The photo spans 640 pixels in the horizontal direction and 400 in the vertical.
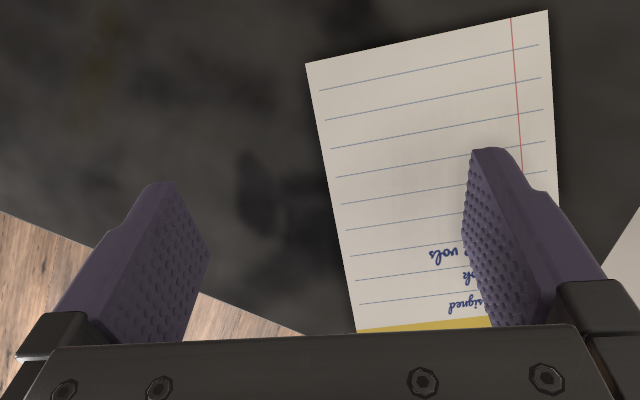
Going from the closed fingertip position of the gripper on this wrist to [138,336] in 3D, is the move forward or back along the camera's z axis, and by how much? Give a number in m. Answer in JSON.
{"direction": "back", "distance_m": 0.032}

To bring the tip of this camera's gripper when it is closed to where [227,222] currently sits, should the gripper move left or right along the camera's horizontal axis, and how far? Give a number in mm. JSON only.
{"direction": "left", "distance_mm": 45}

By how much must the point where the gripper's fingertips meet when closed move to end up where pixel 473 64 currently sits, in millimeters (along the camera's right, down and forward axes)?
(57, -54, 11)

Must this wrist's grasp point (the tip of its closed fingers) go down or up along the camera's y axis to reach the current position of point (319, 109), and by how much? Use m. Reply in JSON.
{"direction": "up", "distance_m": 0.040}

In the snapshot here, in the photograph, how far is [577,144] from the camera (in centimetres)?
15.3

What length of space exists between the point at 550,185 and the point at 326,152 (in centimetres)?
9.0

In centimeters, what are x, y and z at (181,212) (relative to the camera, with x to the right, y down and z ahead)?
(-4.7, 0.4, 12.9)

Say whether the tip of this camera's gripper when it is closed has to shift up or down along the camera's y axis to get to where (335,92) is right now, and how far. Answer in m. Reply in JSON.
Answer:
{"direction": "up", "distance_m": 0.046}

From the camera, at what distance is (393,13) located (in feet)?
0.487

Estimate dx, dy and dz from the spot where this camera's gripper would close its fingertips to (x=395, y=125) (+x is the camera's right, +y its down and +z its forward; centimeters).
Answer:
(2.9, -3.3, 1.9)

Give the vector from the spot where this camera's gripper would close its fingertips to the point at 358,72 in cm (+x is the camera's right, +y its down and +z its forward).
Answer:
(1.4, -5.3, 1.6)

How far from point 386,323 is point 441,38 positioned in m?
0.122

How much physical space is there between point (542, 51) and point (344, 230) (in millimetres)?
102

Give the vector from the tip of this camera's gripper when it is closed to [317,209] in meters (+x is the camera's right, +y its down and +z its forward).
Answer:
(-0.002, 0.001, 0.039)

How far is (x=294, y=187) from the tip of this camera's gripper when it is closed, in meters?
0.041

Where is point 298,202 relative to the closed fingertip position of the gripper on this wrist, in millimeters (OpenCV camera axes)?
(-11, -2, 39)

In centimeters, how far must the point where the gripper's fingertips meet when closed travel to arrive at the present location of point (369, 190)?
3.4

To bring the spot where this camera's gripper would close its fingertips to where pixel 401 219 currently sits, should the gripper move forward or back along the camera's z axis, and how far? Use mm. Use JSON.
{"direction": "forward", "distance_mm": 28}

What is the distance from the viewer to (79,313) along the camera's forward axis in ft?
0.281

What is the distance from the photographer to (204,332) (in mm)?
1066
